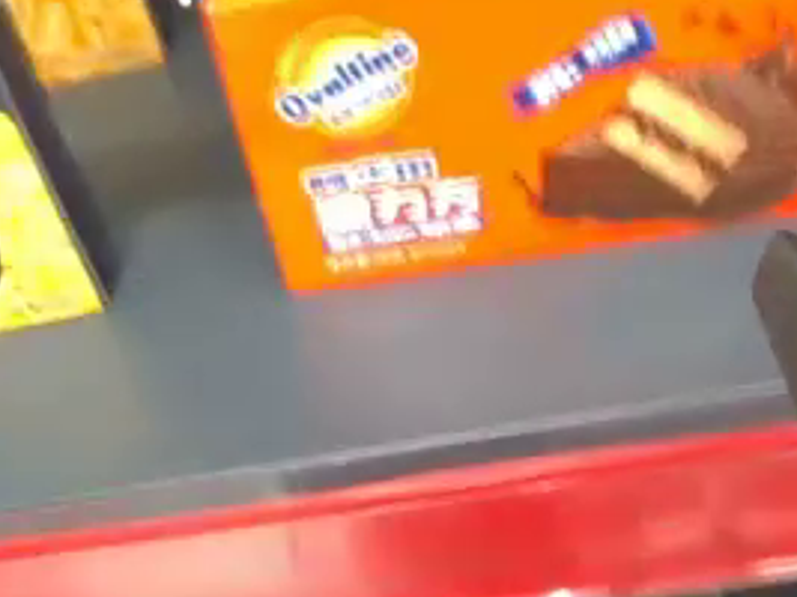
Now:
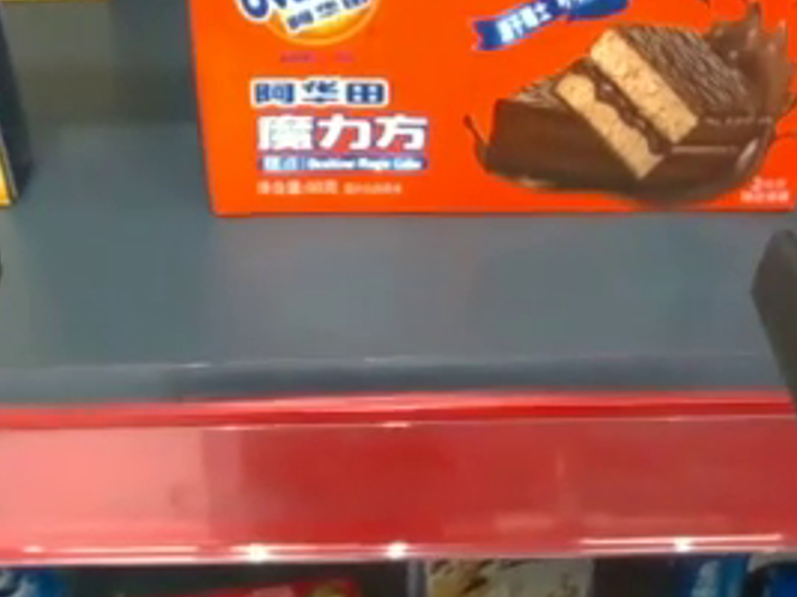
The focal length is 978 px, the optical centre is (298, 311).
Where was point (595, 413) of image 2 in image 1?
[675, 460]
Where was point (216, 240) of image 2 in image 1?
[297, 323]
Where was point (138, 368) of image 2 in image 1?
[240, 470]
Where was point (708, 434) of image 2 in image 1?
[791, 466]
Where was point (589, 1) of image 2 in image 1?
[617, 52]
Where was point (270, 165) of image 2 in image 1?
[335, 245]
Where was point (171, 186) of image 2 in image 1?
[247, 268]
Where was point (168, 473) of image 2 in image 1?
[282, 561]
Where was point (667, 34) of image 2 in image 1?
[702, 71]
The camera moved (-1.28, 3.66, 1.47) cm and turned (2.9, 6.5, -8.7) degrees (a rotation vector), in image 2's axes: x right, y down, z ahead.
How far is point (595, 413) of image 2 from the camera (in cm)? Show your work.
Same point in image 1: (675, 460)
Lens distortion: small
With the camera's turn undone = (675, 460) rotated by (-2.9, -6.5, 8.7) degrees = (526, 551)
Parallax in y = 551 − 413 = 138 px
Pixels from centre = 551 − 311 = 240 px
Depth = (focal length × move down − pixels from centre × move ahead) ÷ parallax = (978 × 3.66 − 240 × 1.47) ÷ 138 = (3579.48 − 352.8) ÷ 138 = 3226.68 ÷ 138 = 23.4 cm
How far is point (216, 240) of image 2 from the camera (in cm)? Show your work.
Same point in image 1: (297, 323)
Lens distortion: small
With the camera's turn undone = (297, 323) rotated by (-2.9, -6.5, 8.7) degrees = (180, 364)
Parallax in y = 364 − 240 = 124 px
Pixels from centre = 364 − 311 = 53 px
Depth = (focal length × move down − pixels from centre × move ahead) ÷ parallax = (978 × 3.66 − 53 × 1.47) ÷ 124 = (3579.48 − 77.91) ÷ 124 = 3501.57 ÷ 124 = 28.2 cm
